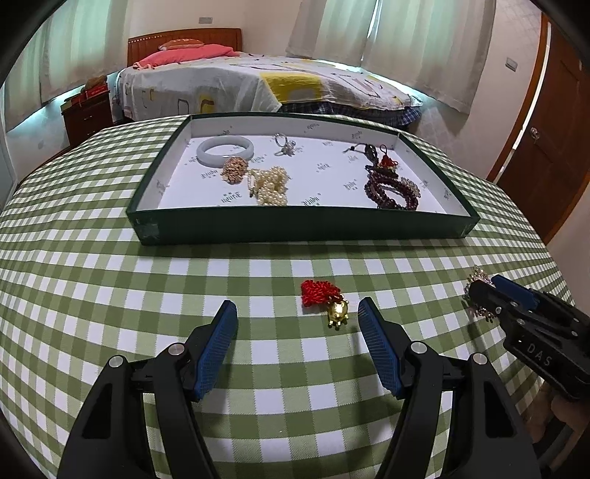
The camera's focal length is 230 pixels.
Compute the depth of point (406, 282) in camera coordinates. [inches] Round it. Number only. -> 6
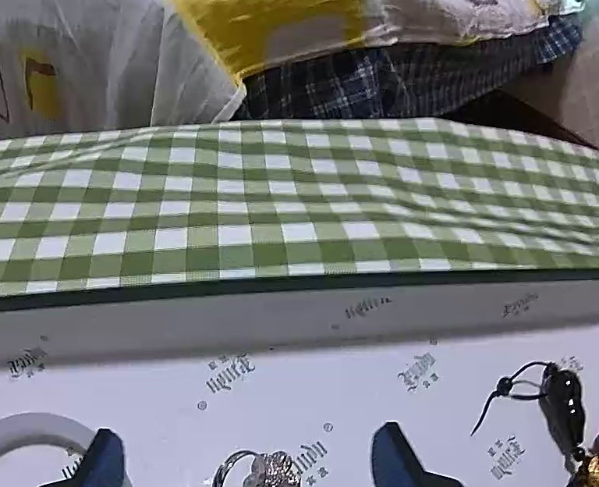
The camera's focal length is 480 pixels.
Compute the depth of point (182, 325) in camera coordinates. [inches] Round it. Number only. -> 6
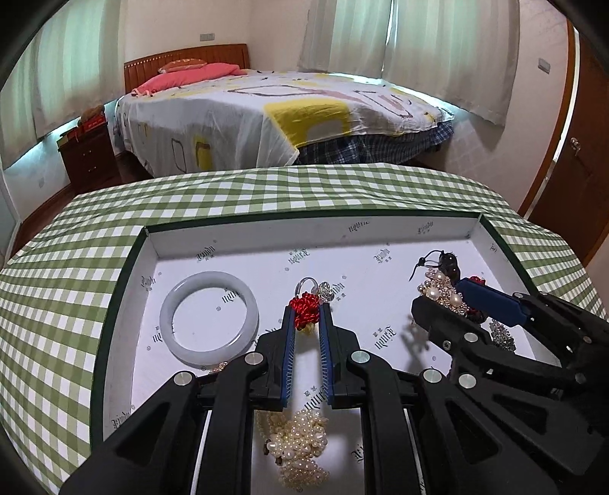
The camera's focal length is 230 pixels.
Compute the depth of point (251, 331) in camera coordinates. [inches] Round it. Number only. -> 5
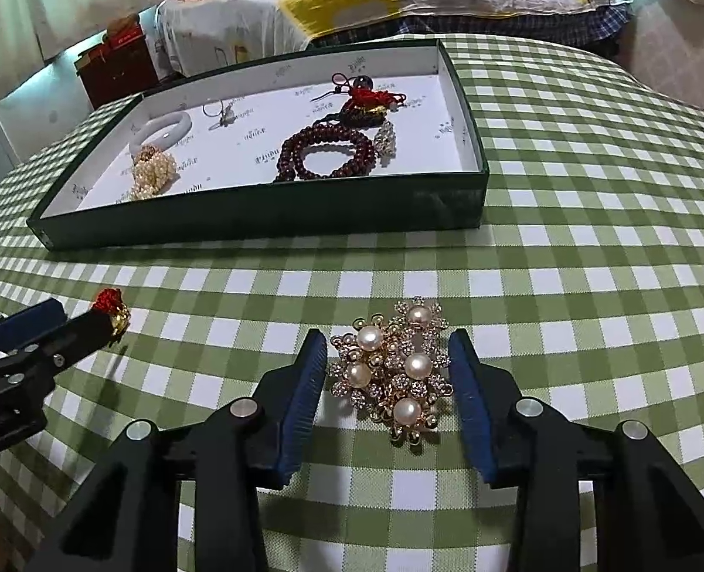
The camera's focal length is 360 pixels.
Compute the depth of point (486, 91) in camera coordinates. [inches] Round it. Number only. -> 10
